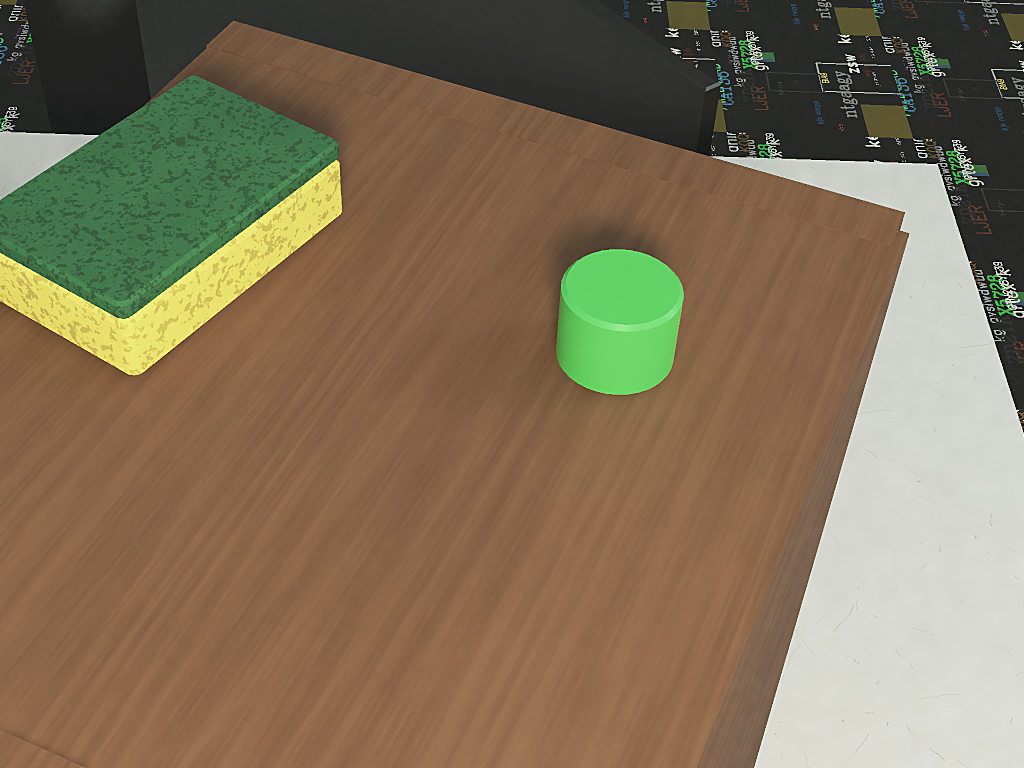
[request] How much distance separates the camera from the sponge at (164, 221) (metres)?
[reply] 0.396
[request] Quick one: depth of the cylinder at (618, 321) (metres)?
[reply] 0.378
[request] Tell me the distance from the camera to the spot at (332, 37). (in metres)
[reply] 0.792
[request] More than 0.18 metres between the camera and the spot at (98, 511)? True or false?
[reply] True.
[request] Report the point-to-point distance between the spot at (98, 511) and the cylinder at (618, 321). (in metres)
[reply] 0.136
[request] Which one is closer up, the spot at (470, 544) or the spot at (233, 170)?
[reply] spot at (470, 544)
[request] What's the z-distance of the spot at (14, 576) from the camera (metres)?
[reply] 0.347
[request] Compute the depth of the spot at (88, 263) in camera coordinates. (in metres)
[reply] 0.383
